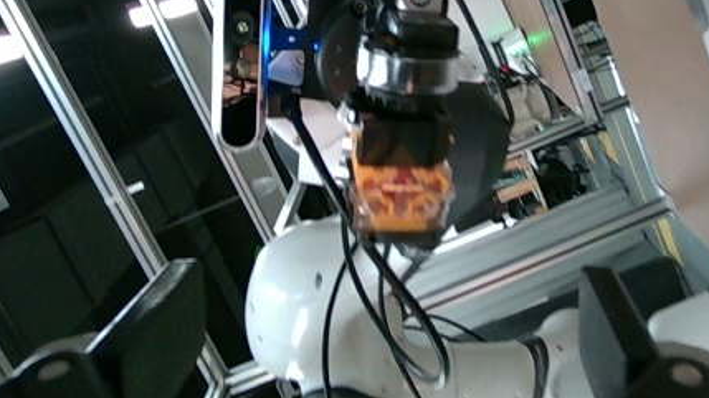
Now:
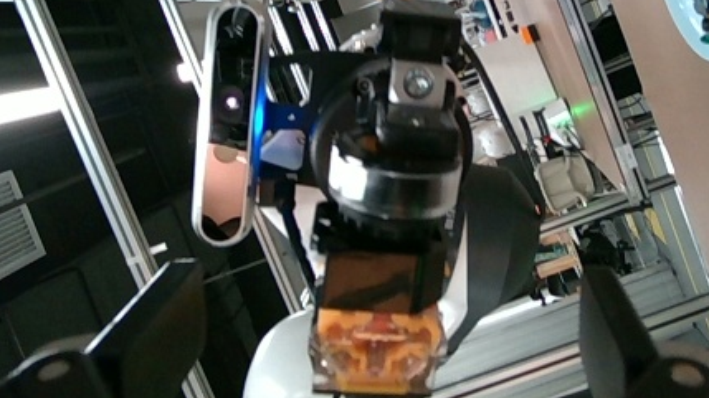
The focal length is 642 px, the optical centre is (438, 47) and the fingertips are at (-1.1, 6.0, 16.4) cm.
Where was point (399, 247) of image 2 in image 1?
[416, 117]
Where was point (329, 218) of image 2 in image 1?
[358, 101]
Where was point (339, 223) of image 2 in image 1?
[367, 104]
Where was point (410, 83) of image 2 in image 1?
out of view
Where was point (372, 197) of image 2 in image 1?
[394, 79]
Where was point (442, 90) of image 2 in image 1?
out of view
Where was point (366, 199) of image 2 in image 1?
[389, 81]
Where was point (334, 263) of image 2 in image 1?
[367, 132]
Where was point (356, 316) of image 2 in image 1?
[384, 171]
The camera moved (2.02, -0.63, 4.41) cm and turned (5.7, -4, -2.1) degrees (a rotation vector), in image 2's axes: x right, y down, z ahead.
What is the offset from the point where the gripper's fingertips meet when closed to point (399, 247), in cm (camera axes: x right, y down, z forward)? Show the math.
In image 1: (416, 117)
Lens distortion: small
Without the rotation = (416, 117) rotated by (-5.7, 4, 2.1) degrees = (457, 183)
Shift in y = 183 − 247 = -64 px
Pixels from centre = 183 − 47 = 136 px
Depth = (focal length × move down − pixels from centre × move ahead) / shift = (642 × (-0.63) − 136 × 4.41) / (-64) = (-404.46 − 599.76) / (-64) = -1004.22 / (-64) = 15.7 cm
Right of the camera = (x − centre x) × depth / focal length = (399 − 438) × 15.7 / 642 = -1.0 cm
Down from the camera = (y − centre y) × depth / focal length = (247 − 47) × 15.7 / 642 = 4.9 cm
From the fingertips = (right, down, depth) − fingertips = (-1.0, 4.9, 15.7) − (-1.1, 6.0, 16.4) = (0.1, -1.1, -0.7) cm
Between the fingers? maybe
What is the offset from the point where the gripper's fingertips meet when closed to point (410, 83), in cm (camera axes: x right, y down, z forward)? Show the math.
In image 1: out of view, so can't triangulate
Depth by eye ≈ 18.5 cm
Right of the camera = (x − centre x) × depth / focal length = (410 − 438) × 18.5 / 642 = -0.8 cm
Down from the camera = (y − centre y) × depth / focal length = (83 − 47) × 18.5 / 642 = 1.0 cm
From the fingertips = (right, down, depth) − fingertips = (-0.8, 1.0, 18.5) − (-1.1, 6.0, 16.4) = (0.3, -5.0, 2.1) cm
Between the fingers? no
